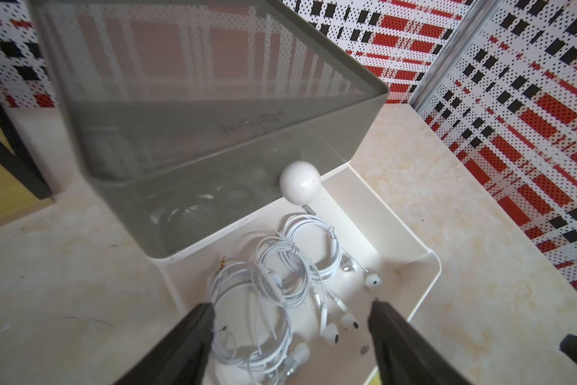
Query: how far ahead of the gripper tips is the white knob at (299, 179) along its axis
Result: 6 cm more.
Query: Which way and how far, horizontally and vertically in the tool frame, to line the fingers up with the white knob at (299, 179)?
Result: You'd move 1 cm right and 3 cm up.
